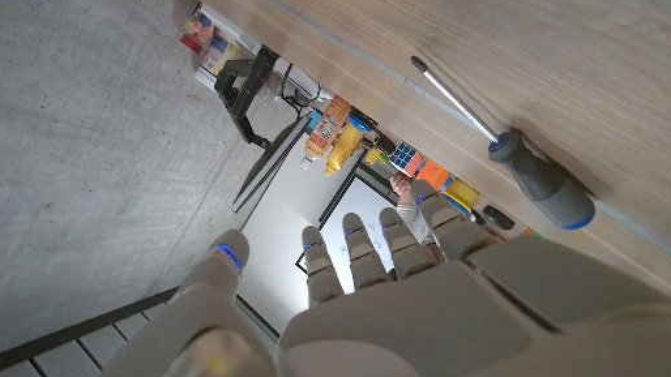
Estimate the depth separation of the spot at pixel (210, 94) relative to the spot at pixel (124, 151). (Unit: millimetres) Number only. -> 240
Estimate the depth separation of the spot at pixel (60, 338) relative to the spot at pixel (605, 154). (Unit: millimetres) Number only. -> 1078
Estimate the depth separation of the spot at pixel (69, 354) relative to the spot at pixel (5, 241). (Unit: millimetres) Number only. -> 364
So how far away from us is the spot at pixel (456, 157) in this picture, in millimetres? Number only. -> 457
